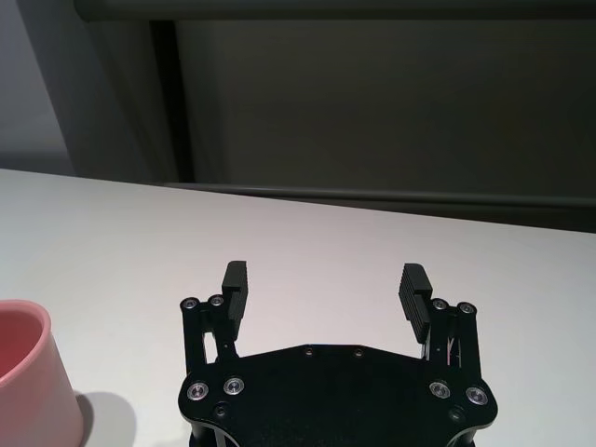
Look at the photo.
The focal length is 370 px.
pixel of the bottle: Not in this picture.
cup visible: True.
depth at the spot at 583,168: 884 mm.
